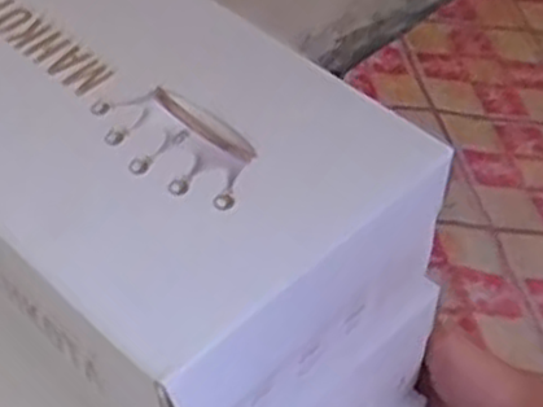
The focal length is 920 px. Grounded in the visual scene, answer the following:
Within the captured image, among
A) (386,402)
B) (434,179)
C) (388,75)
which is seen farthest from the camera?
(388,75)

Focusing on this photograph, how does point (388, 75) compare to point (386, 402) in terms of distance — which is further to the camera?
point (388, 75)

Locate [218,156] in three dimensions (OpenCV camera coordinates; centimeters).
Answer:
(-2.2, -2.0, 38.7)

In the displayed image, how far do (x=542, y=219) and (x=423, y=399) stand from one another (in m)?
0.26

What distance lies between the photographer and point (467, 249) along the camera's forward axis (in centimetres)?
70.6

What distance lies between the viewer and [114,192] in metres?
0.38

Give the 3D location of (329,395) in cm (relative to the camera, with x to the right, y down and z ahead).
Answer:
(2.7, 9.0, 43.3)

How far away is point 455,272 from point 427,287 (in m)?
0.25

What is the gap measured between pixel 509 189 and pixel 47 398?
1.494 feet

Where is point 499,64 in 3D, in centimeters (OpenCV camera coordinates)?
(20.6, -12.6, 84.4)

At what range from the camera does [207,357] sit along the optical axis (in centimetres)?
33.1

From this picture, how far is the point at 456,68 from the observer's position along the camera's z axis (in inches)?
33.08

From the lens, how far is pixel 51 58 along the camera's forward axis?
43.2cm

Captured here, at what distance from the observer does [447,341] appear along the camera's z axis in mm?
490

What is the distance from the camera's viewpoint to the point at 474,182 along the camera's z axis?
2.499 ft

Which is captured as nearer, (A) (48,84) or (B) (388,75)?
(A) (48,84)

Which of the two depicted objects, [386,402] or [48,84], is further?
[386,402]

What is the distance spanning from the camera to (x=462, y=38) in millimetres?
860

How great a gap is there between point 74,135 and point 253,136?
78 mm

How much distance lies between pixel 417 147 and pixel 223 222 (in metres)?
0.09

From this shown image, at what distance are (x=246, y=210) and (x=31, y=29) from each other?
0.518 ft

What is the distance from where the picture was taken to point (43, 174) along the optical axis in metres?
0.38

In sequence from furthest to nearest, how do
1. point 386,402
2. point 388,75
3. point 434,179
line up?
point 388,75 → point 386,402 → point 434,179
